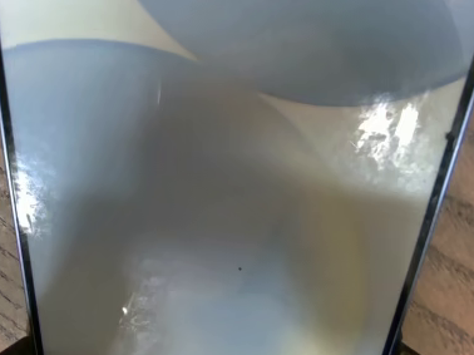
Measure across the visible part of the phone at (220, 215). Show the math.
Actual span ≈ 7.9 cm
Edge pixels: (14, 215), (435, 215)
Apparent span = 435 − 14 = 421 px
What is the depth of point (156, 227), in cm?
7.5
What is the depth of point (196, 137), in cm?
6.8
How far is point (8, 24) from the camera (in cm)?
6.3
